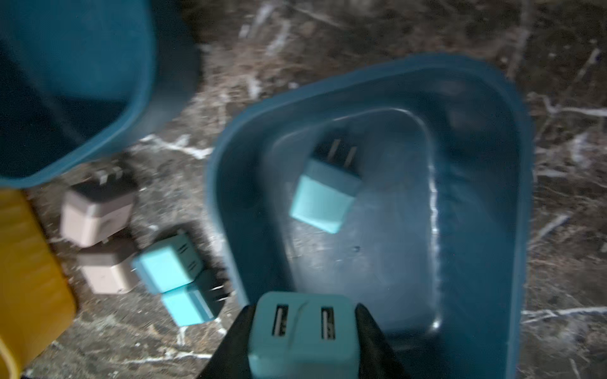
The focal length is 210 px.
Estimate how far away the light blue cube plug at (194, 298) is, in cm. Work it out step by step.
Real span ≈ 4.0 cm
Edge pixels: (186, 284), (207, 321)
Span in the image = sqrt((207 - 186)^2 + (321 - 284)^2) = 43 px
Depth = focal length * real span / span in the image = 210 * 4.0 / 43 = 19.5 cm
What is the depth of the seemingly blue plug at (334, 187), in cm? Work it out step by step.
Real span ≈ 4.0 cm
Edge pixels: (303, 172), (354, 197)
Span in the image = sqrt((354 - 303)^2 + (197 - 172)^2) = 57 px
Depth = focal length * real span / span in the image = 210 * 4.0 / 57 = 14.7 cm
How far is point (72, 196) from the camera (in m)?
0.162
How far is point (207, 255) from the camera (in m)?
0.214
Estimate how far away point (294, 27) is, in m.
0.149
